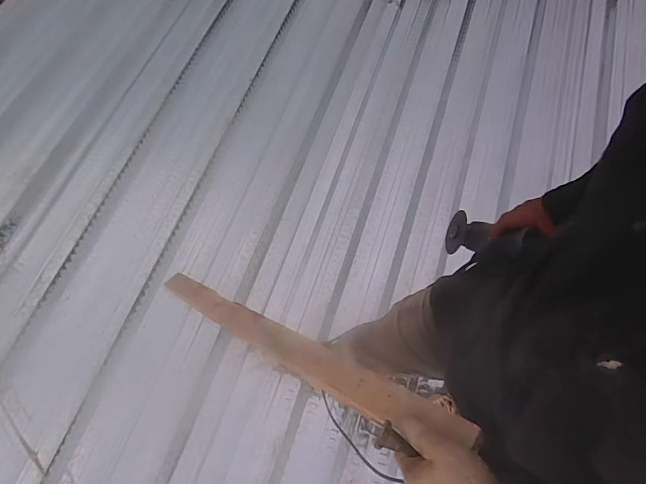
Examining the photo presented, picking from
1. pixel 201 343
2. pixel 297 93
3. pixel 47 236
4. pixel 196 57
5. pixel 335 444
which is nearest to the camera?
pixel 335 444

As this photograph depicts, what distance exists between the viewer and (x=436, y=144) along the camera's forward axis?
1783 millimetres

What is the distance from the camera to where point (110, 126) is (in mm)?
1902

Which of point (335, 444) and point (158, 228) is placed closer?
point (335, 444)

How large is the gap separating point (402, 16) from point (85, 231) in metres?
1.934

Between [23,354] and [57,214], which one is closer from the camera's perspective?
[23,354]

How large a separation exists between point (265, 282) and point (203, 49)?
1.473m

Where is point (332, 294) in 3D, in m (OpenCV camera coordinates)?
(0.037, 0.198, 1.484)

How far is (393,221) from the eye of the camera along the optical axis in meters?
1.652

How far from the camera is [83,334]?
1.481 m

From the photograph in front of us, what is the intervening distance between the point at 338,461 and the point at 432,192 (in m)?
1.066

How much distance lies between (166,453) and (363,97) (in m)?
1.717

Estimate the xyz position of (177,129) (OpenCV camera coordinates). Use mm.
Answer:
(-711, -551, 1928)

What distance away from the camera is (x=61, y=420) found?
1348 mm

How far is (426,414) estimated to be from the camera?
19.73 inches

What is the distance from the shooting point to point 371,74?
2000 millimetres

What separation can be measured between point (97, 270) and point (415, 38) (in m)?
1.919

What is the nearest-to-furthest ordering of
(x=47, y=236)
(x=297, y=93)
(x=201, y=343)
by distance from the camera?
(x=201, y=343) → (x=47, y=236) → (x=297, y=93)

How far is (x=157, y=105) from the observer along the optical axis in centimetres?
203.4

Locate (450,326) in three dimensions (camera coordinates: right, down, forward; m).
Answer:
(0.184, 0.122, 0.570)

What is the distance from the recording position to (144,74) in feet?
6.606

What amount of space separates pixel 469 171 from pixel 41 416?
1.878 m

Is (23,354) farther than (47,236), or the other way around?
(47,236)
